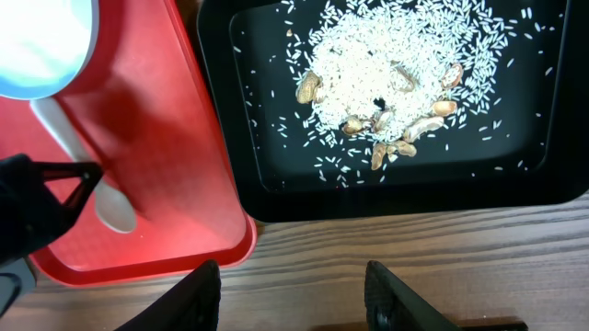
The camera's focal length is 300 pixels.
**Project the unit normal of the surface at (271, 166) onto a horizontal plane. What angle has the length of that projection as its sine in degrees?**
3 deg

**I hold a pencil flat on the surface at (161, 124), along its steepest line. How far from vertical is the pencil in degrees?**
89 deg

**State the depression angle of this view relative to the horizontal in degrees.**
66 deg

